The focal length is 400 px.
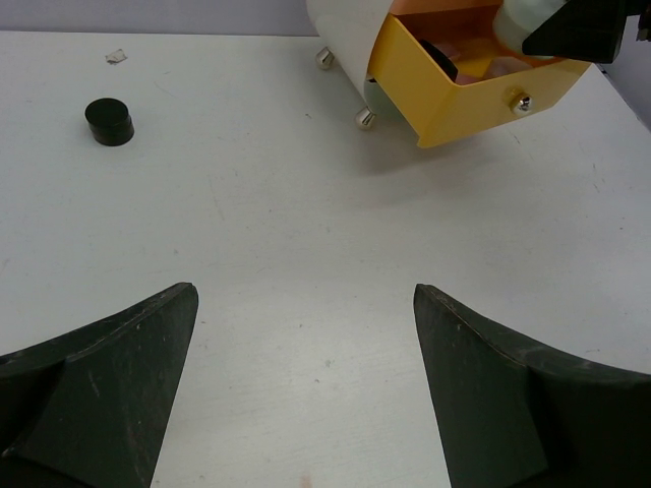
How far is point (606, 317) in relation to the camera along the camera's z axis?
1.547ft

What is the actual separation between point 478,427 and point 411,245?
0.388 meters

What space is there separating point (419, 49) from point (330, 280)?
0.792 feet

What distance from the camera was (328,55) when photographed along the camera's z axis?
0.577 m

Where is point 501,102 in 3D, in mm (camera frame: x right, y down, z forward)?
(186, -147, 400)

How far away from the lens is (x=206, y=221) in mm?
436

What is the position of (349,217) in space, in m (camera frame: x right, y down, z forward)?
(0.037, -0.036, 0.473)

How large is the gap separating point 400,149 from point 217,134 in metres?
0.241

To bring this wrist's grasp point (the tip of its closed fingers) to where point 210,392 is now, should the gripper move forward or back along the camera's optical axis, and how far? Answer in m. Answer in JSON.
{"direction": "forward", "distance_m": 0.205}

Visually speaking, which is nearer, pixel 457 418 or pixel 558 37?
pixel 457 418

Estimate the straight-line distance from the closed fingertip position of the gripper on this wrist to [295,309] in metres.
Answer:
0.262

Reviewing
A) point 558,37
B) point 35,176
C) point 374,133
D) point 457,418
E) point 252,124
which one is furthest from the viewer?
point 374,133

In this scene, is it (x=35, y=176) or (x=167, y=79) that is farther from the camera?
(x=167, y=79)

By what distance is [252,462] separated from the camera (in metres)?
0.336

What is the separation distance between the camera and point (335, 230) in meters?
0.461

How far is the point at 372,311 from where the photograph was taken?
0.421m

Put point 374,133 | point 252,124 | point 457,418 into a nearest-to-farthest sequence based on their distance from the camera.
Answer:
point 457,418
point 252,124
point 374,133

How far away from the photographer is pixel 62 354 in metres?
0.081

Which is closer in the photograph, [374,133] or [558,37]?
[558,37]

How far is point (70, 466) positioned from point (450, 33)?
0.567 m

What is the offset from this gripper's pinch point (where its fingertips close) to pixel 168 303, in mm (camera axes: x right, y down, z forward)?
(-42, 1, -25)

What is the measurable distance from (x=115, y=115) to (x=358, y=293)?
1.091 feet

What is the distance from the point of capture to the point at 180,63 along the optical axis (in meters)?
0.542

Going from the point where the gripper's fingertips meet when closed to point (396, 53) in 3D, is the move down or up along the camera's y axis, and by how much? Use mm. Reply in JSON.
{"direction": "up", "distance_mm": 211}

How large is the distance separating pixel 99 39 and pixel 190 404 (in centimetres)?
49.5

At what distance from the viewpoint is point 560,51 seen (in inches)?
13.88

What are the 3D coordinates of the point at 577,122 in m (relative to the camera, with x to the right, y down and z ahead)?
(0.424, -0.205, 0.645)
